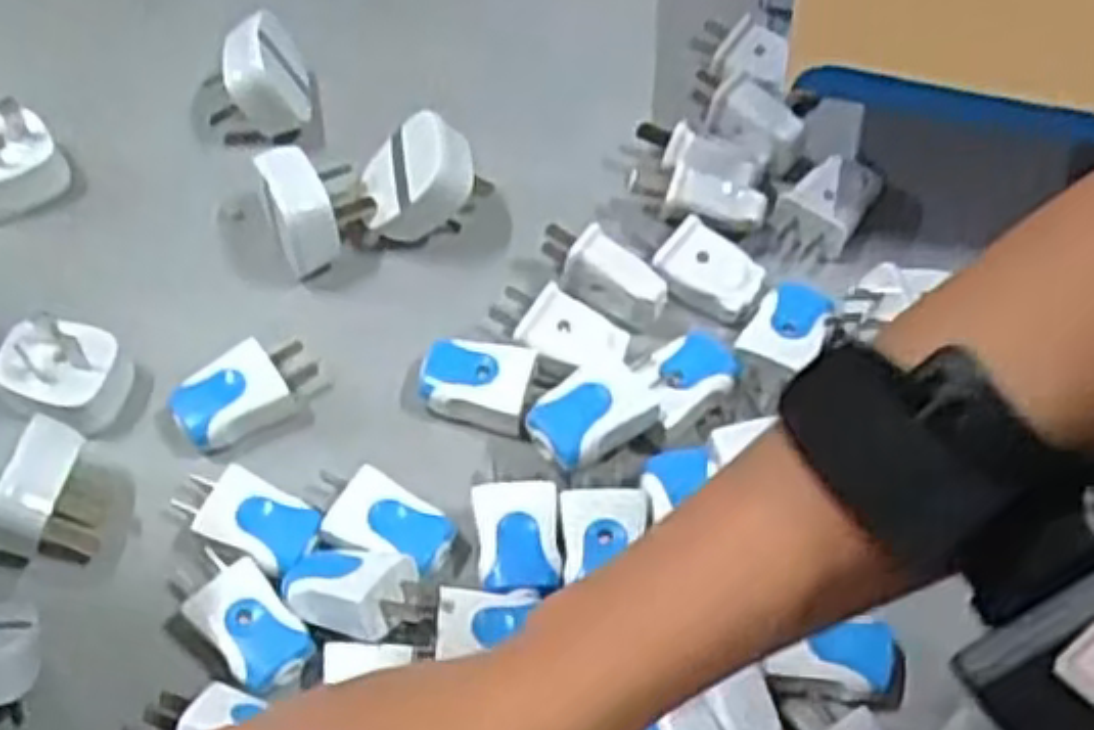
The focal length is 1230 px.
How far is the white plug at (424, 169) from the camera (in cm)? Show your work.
Edges: (418, 110), (417, 243)
Physical span ≈ 5.6 cm
Span in the image = sqrt((418 - 417)^2 + (243 - 110)^2) = 133 px
Distance = focal length * physical span / span in the image = 1230 * 5.6 / 133 = 51.8 cm
